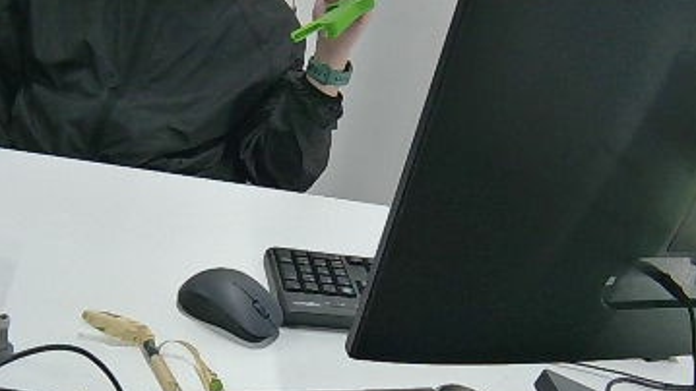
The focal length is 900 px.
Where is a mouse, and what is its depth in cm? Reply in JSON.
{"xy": [221, 297], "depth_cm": 84.4}
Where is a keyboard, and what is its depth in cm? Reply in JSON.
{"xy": [316, 287], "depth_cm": 91.4}
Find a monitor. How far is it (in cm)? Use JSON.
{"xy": [665, 45], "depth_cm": 51.4}
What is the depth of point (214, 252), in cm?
97.4
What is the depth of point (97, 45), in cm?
135.8
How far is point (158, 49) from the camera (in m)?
1.378
